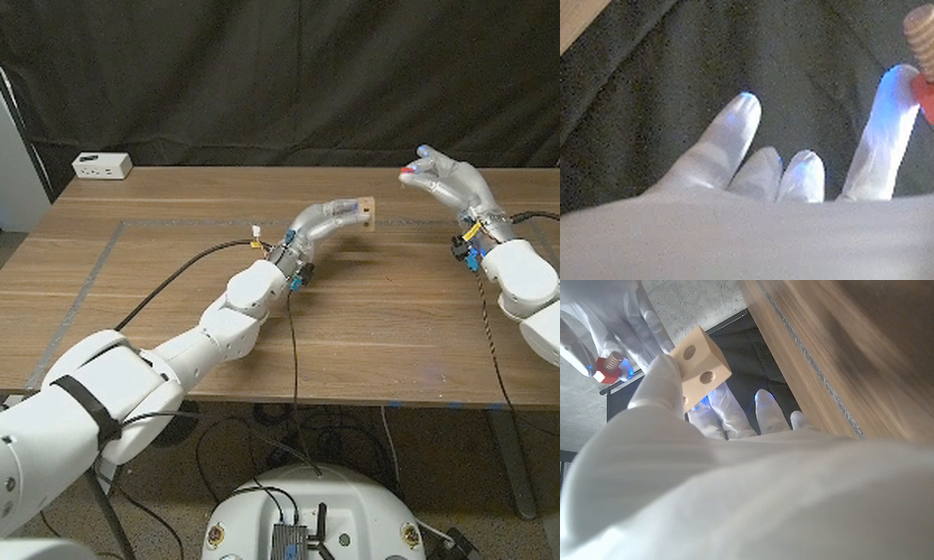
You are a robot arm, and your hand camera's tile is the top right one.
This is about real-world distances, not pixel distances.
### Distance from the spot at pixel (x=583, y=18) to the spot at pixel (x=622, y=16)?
About 4.9 cm.

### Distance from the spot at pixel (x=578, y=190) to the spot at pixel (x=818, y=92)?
About 33.2 cm.

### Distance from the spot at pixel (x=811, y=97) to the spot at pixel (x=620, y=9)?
About 26.1 cm.

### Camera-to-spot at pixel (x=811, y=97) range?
About 56.6 cm.

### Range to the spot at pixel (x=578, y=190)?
About 52.0 cm.

